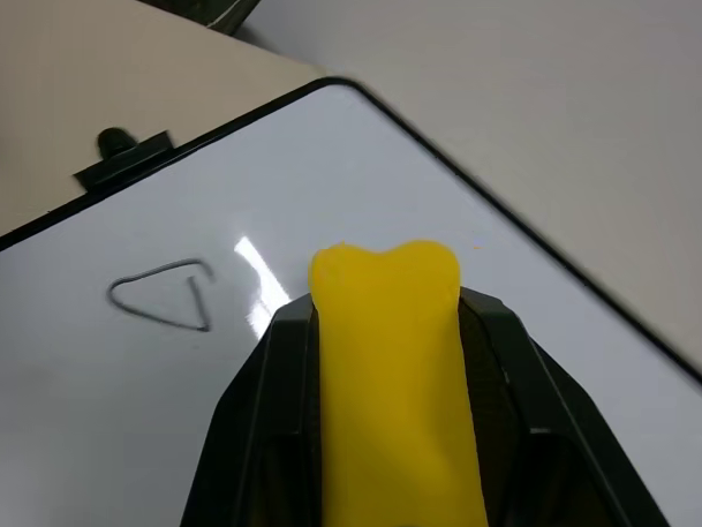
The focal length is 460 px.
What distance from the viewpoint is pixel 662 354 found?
12.0 centimetres

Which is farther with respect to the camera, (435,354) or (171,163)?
(171,163)

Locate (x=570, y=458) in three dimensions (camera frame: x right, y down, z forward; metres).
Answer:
(0.029, 0.026, 0.061)

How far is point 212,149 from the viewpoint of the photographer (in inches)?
5.59

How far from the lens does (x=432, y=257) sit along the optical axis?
100mm

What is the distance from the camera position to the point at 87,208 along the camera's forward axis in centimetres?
12.9

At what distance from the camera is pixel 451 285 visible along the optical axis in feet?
0.316

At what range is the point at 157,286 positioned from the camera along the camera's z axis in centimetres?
12.0

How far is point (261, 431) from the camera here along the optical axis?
0.061 metres

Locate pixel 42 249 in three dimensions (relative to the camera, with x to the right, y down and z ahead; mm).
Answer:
(-84, -4, 120)

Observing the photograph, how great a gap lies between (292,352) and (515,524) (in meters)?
0.042

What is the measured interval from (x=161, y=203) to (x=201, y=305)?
34mm

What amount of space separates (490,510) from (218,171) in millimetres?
113

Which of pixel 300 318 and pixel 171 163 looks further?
pixel 171 163

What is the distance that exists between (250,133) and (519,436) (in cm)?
12.0

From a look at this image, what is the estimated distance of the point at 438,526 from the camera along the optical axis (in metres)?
0.074

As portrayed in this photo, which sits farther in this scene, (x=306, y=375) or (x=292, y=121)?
(x=292, y=121)

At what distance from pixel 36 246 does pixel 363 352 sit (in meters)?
0.096

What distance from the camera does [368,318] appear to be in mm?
92

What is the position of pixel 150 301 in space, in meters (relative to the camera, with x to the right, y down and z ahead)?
(-0.053, 0.010, 0.118)
